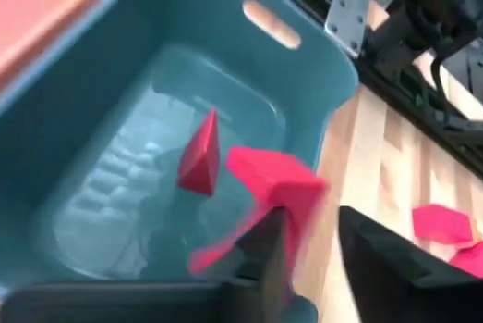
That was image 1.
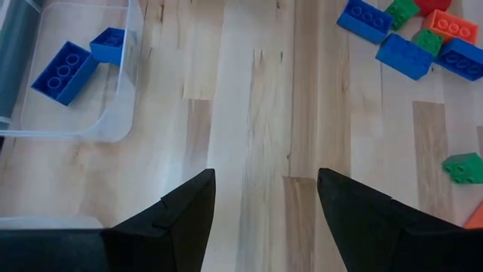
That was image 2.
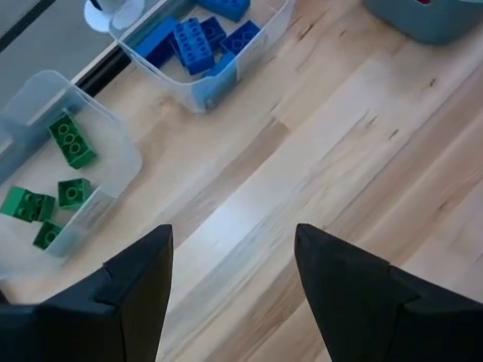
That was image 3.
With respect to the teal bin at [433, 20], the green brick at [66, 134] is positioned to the left in the frame.
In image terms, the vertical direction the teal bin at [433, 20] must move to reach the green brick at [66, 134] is down.
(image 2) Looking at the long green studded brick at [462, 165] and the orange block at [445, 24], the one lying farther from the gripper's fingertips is the orange block.
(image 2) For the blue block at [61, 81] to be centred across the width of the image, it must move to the right.
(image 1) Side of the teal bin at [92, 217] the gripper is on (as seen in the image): right
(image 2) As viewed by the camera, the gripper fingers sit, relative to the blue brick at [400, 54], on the left.
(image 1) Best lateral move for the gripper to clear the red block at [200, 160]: right.
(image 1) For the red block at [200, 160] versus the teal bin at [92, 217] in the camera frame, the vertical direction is up.
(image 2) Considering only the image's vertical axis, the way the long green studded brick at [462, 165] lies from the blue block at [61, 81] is down.
